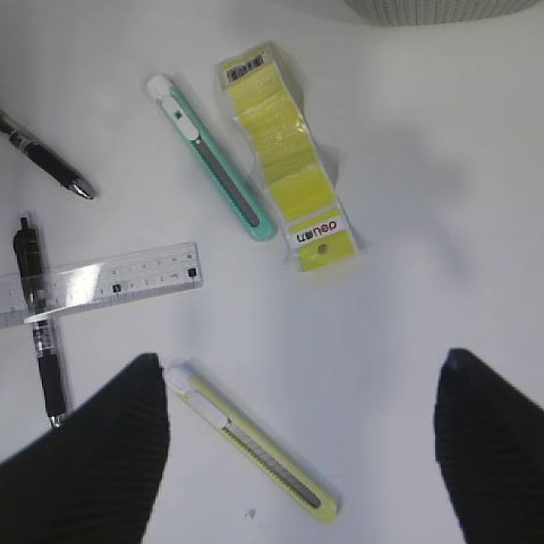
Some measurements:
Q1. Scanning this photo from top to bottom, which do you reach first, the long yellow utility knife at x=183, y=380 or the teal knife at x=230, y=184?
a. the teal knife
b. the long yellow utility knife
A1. a

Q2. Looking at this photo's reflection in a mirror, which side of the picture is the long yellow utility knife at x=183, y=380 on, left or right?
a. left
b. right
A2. b

